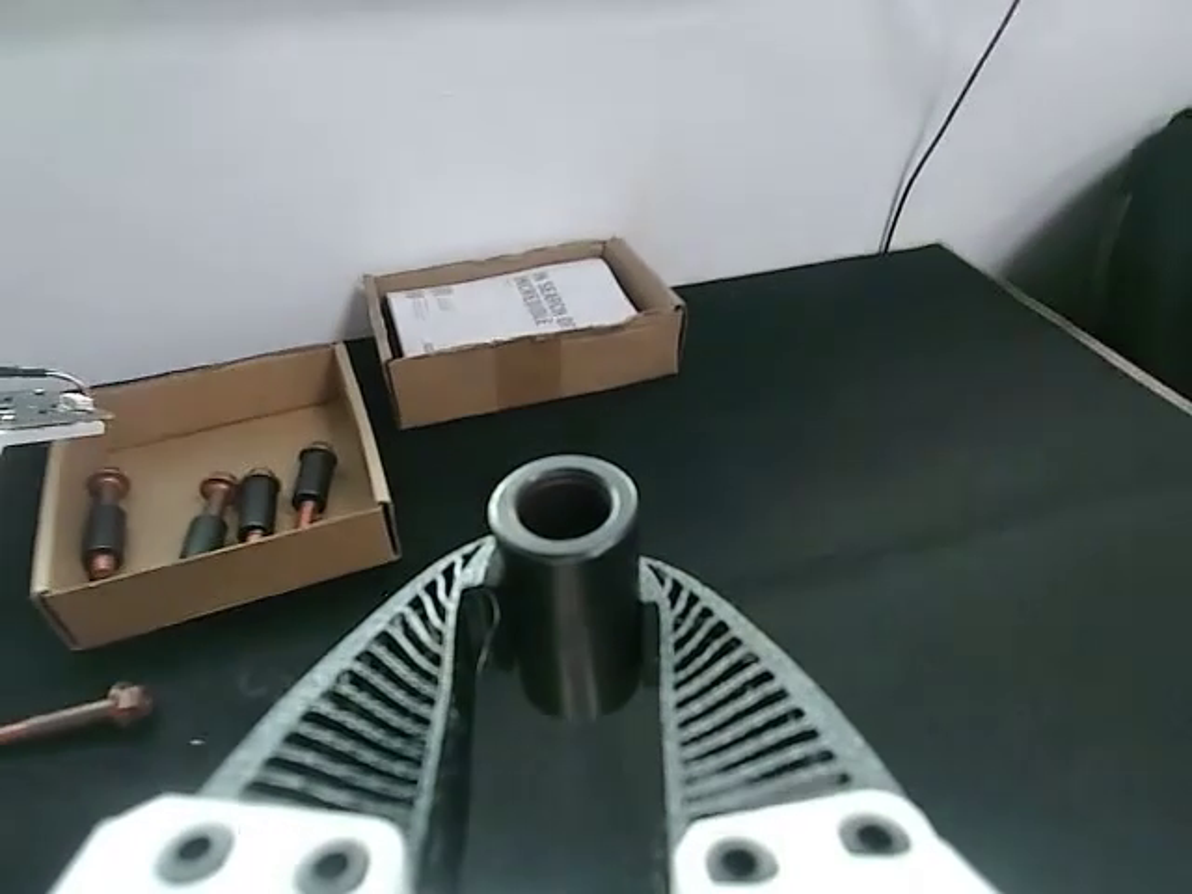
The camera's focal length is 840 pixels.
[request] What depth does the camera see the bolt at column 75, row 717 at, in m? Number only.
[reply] 0.356
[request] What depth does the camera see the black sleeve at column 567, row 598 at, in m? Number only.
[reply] 0.114
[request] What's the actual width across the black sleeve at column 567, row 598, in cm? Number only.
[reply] 2.0
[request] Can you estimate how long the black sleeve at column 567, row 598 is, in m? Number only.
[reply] 0.041
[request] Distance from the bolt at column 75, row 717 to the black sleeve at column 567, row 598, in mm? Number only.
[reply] 337
